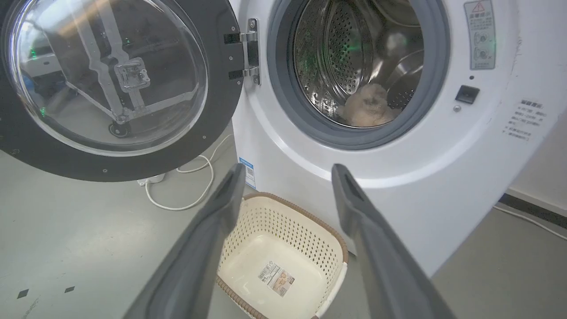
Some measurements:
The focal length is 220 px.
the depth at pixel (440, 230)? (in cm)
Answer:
around 38.2 centimetres
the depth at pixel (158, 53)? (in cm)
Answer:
around 33.1 centimetres
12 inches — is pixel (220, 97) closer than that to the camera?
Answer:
no
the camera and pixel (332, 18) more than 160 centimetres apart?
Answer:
no
